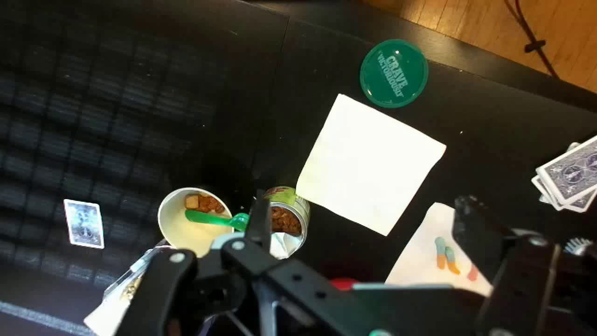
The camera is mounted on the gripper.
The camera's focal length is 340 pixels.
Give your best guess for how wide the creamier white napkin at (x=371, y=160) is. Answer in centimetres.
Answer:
I'd estimate 16.7 cm.
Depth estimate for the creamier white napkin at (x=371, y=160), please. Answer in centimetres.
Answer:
49.9 cm, roughly.
